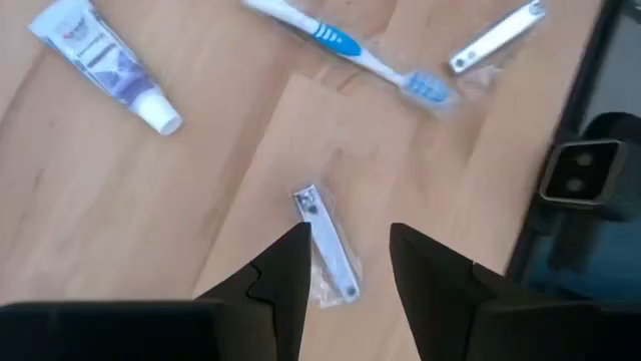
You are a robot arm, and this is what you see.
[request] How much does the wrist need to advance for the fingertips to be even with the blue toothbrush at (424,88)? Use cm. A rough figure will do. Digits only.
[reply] 12
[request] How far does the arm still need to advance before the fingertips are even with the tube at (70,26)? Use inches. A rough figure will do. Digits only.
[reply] 4
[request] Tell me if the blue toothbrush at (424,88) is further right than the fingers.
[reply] yep
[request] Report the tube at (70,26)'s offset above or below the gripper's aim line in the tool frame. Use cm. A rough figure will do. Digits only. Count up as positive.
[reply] 8
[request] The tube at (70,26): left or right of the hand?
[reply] left
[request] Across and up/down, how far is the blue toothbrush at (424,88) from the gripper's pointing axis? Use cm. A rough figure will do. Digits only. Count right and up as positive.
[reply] 6, 4
